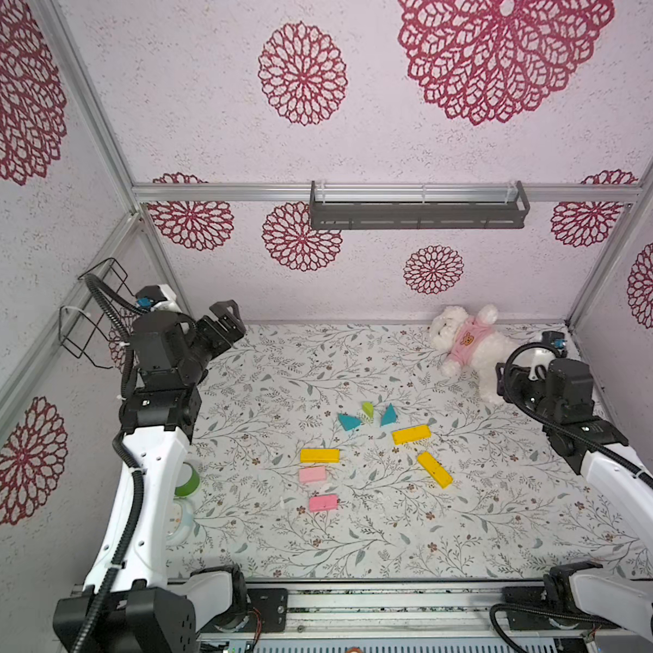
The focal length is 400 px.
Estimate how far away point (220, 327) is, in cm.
64.9
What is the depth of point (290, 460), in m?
0.96
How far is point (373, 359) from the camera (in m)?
1.16
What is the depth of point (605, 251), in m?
1.07
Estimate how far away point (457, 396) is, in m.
1.07
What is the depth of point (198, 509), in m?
0.88
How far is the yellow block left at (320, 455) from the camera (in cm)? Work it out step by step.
Opposite edges: (299, 455), (342, 455)
Physical size ≈ 10.1 cm
Size in pixels = 342 − 299 = 43 px
Depth = focal length × physical size ÷ size in pixels = 400 × 10.1 ÷ 43 = 94.0 cm
